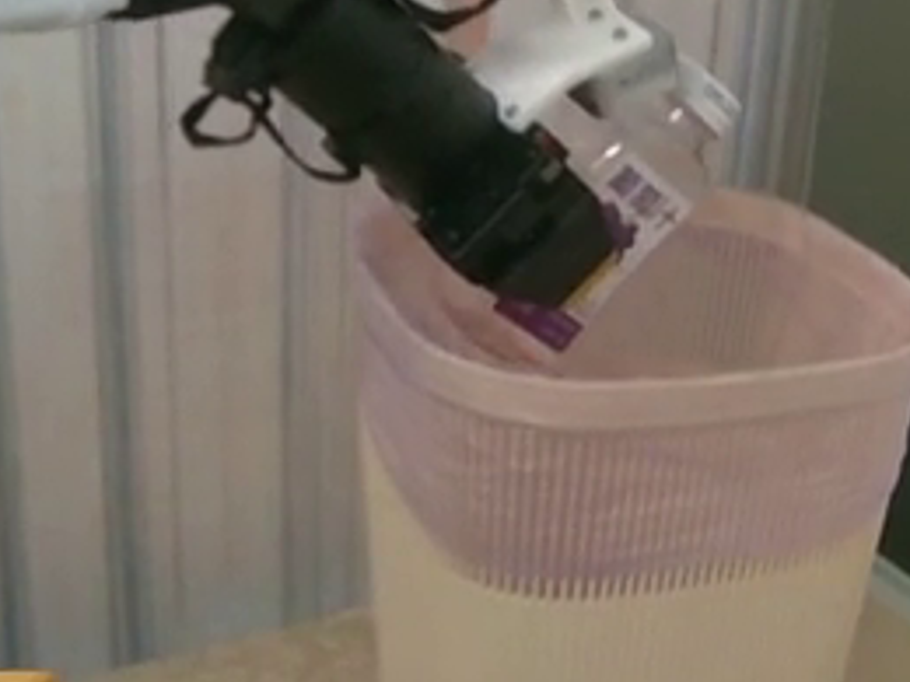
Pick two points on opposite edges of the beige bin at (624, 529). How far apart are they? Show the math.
Physical size ≈ 22.9 cm
Edges: (372, 577), (868, 557)
Apparent size = √((868 - 372)² + (577 - 557)²) = 496 px
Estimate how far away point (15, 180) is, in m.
0.764
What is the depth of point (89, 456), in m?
0.838
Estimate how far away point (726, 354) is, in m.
0.777
